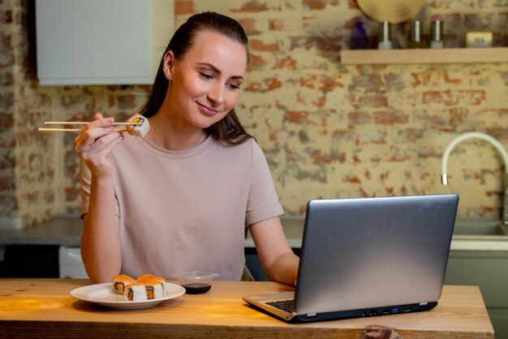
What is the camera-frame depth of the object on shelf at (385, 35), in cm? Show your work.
Opposite edges: (385, 20), (385, 49)
Physical size across the line of sight ≈ 13.5 cm
Apparent size = 49 − 20 = 29 px
Focal length ≈ 770 px
Distance = focal length × physical size / apparent size = 770 × 13.5 / 29 = 358.4 cm
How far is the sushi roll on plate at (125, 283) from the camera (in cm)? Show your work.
Opposite edges: (112, 282), (135, 282)
Physical size across the line of sight ≈ 5.2 cm
Apparent size = 135 − 112 = 23 px
Distance = focal length × physical size / apparent size = 770 × 5.2 / 23 = 174.1 cm
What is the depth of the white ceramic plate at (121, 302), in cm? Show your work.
Opposite edges: (70, 295), (184, 293)
Physical size across the line of sight ≈ 26.3 cm
Apparent size = √((184 − 70)² + (295 − 293)²) = 114 px
Distance = focal length × physical size / apparent size = 770 × 26.3 / 114 = 177.6 cm
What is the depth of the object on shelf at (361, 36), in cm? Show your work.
Opposite edges: (359, 20), (359, 49)
Physical size across the line of sight ≈ 13.8 cm
Apparent size = 49 − 20 = 29 px
Distance = focal length × physical size / apparent size = 770 × 13.8 / 29 = 366.4 cm
